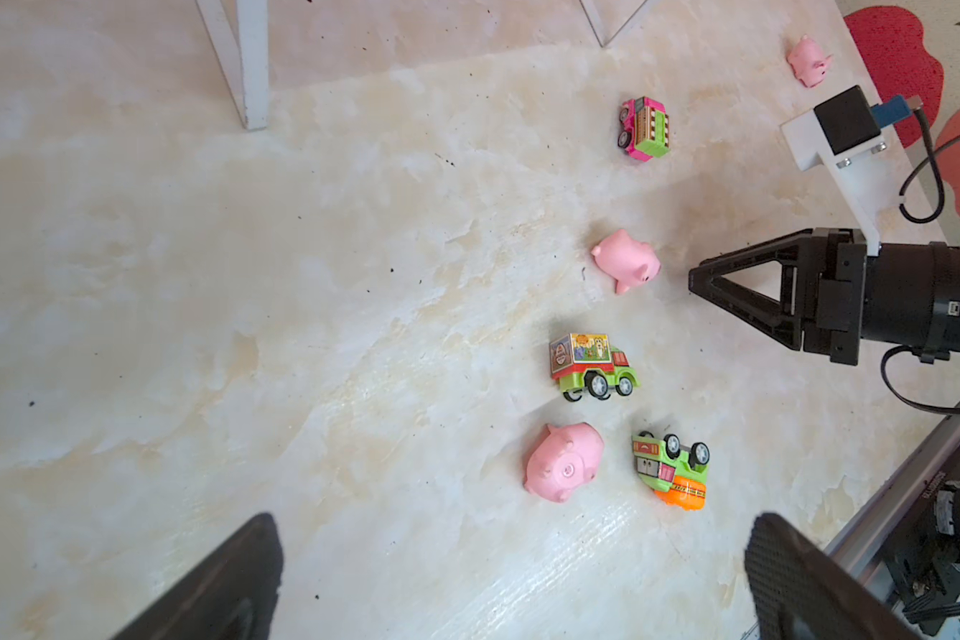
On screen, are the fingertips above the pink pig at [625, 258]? no
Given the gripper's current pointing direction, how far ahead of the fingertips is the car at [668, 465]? 6.1 inches
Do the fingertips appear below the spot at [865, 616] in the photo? no
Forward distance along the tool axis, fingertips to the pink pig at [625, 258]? 9.3 inches
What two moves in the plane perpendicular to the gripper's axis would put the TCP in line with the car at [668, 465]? right by 3.9 inches, then down by 6.2 inches
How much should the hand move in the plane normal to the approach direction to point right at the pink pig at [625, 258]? right by 3.1 inches, then down by 2.5 inches
